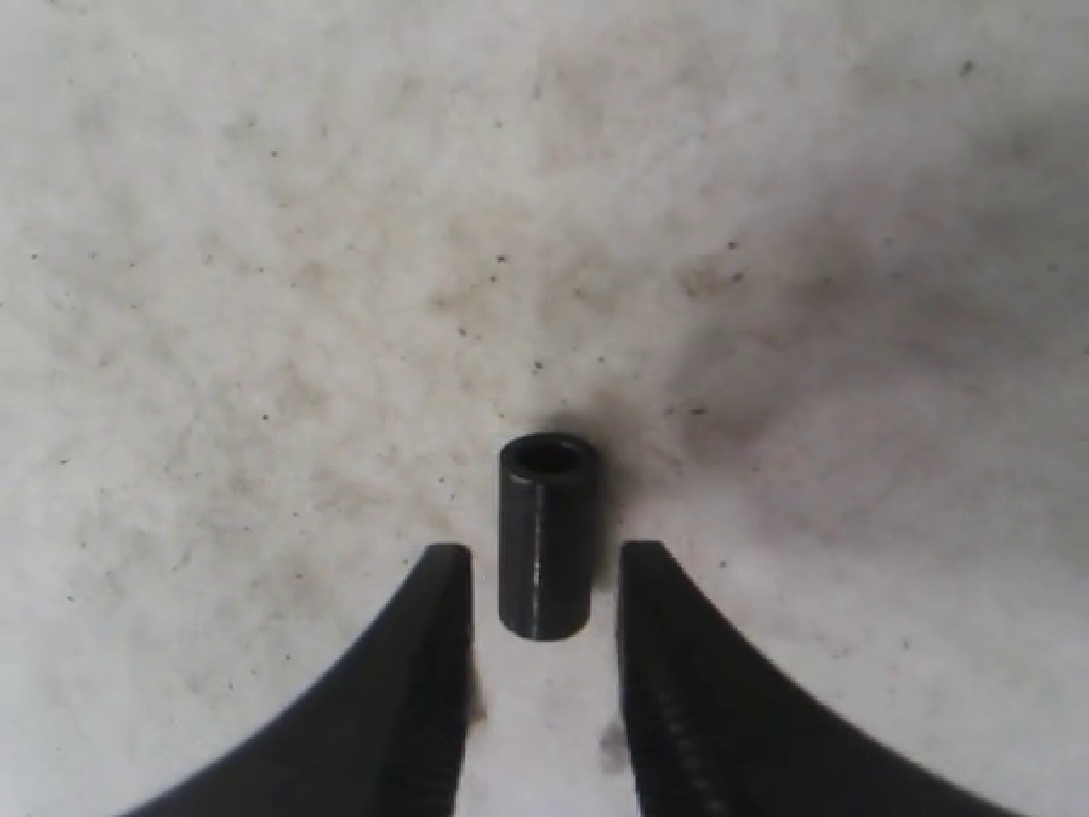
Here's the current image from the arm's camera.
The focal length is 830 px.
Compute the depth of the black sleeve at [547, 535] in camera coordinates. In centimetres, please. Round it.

About 15 cm.

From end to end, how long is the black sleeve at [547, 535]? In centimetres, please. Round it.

About 4 cm.

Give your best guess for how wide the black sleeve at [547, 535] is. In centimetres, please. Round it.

About 2 cm.

